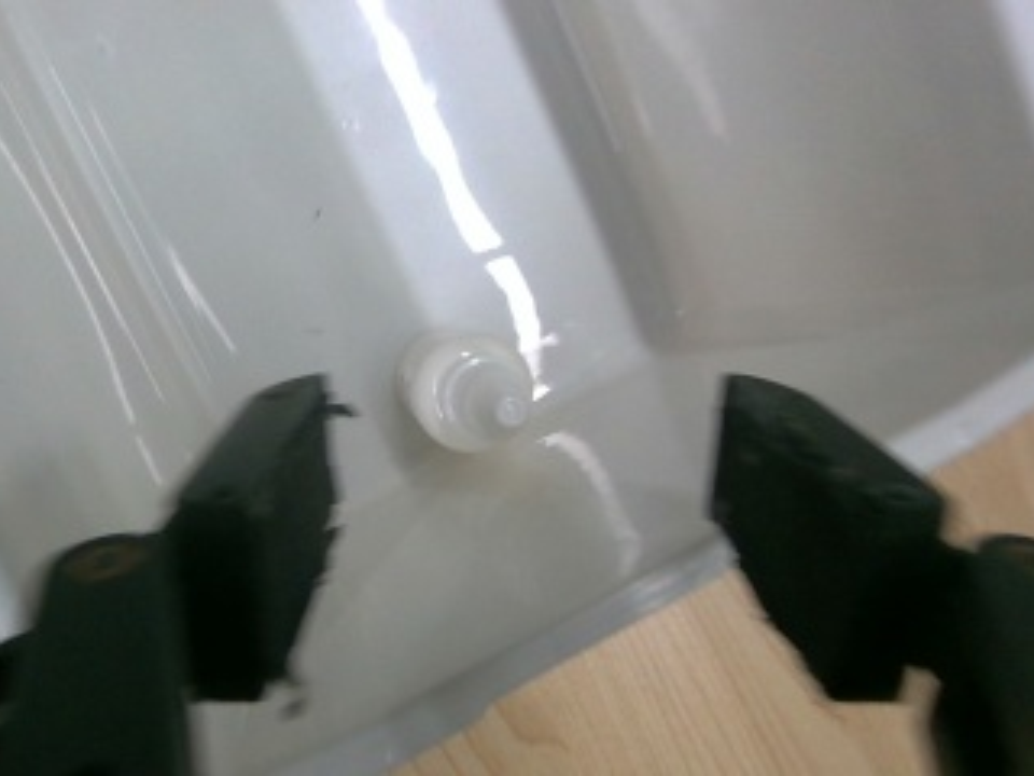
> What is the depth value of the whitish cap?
The whitish cap has a depth from the camera of 20.1 cm.
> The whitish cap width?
The whitish cap has a width of 3.8 cm.
